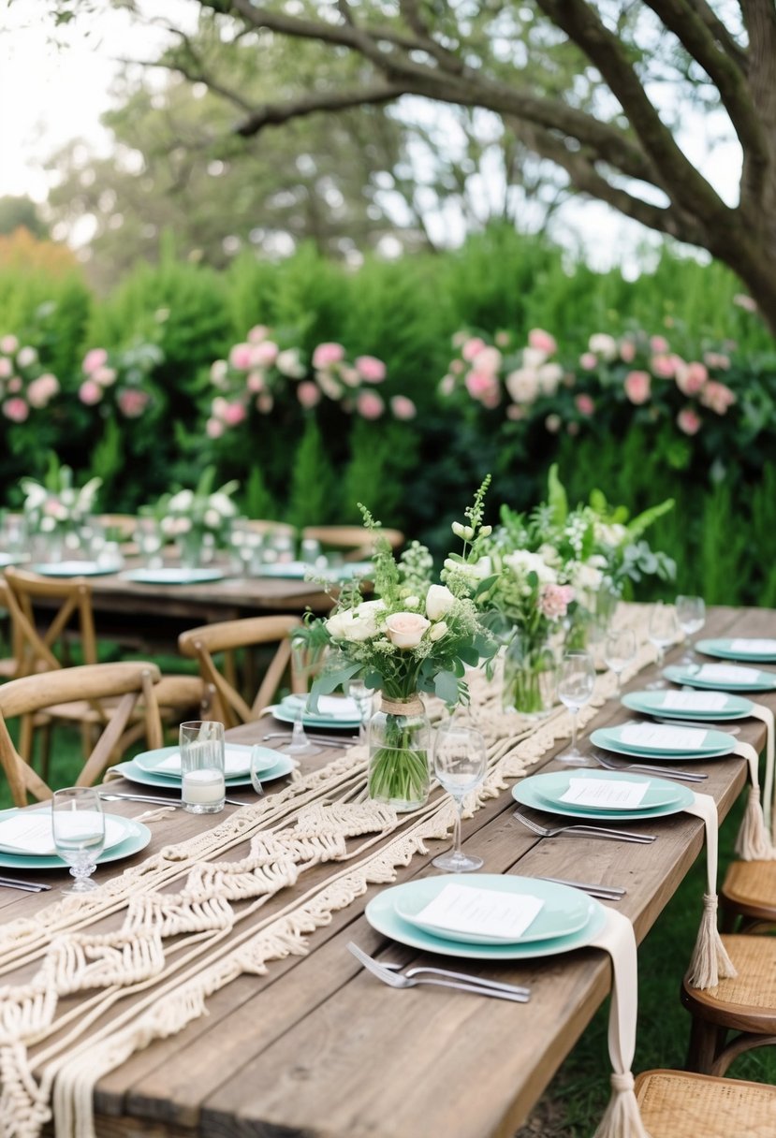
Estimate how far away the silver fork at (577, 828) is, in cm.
204.5
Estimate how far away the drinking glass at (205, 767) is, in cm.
216.8
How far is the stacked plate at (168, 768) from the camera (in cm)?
235.2
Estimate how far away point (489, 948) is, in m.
1.54
